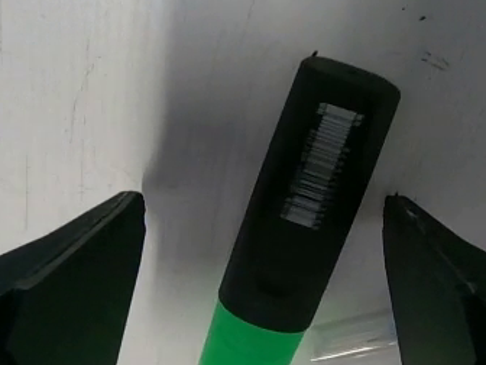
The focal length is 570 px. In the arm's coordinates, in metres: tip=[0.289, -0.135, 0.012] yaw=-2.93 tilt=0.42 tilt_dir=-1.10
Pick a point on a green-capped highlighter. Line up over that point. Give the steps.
Green-capped highlighter: at (326, 145)
Where the gripper would land: (260, 207)
Gap right in the image ~ 0.016 m
Gap up in the image ~ 0.023 m
Image right, in the arm's axes = (cos(yaw), sin(yaw)) = (cos(-2.93), sin(-2.93)) = (-0.978, -0.210)
Image up, in the arm's axes = (-sin(yaw), cos(yaw)) = (0.210, -0.978)
Move = gap right * image right + gap up * image up = 0.016 * (-0.978, -0.210) + 0.023 * (0.210, -0.978) = (-0.011, -0.026) m
Goal = tip + move = (0.289, -0.135) + (-0.011, -0.026) = (0.278, -0.161) m
Length of the move = sqrt((-0.011)**2 + (-0.026)**2) = 0.028 m
Lined up before moving (within 0.02 m)? 0.028 >= 0.02, so no
